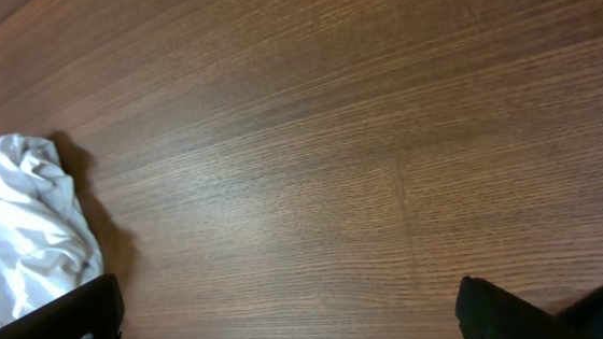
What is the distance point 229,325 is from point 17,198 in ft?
0.801

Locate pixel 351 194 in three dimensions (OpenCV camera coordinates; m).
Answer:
(0.037, 0.018, 0.259)

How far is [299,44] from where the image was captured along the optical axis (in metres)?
0.269

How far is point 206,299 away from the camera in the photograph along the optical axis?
316mm

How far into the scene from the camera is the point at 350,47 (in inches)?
10.03

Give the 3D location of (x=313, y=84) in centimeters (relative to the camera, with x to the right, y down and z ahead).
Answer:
(0.9, -6.5, 26.7)

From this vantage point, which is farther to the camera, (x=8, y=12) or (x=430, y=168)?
(x=8, y=12)

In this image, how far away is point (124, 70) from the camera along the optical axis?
0.342 metres

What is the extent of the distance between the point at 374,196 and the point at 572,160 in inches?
4.72

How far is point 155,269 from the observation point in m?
0.338

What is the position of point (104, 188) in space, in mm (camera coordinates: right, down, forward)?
(-205, 20, 361)

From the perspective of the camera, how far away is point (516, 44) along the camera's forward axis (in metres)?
0.214

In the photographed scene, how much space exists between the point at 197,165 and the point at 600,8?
0.986 ft

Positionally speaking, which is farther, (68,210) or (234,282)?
(68,210)

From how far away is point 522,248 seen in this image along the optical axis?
0.218 m

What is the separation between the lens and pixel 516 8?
0.700ft

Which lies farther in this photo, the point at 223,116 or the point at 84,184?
the point at 84,184

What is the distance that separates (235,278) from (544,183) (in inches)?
9.44

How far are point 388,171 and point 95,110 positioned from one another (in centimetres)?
30.7

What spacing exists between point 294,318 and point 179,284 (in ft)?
0.389

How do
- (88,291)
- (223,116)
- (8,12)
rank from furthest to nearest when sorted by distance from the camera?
(8,12) → (223,116) → (88,291)

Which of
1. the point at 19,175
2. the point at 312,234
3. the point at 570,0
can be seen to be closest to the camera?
the point at 570,0

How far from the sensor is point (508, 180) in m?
0.220
